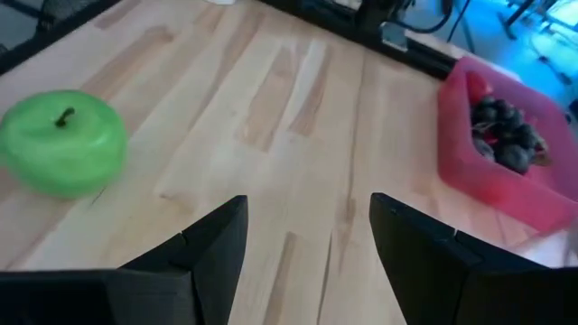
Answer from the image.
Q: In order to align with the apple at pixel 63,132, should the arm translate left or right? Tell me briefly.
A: left
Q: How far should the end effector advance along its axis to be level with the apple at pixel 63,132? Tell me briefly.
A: About 10.0 centimetres, forward only.
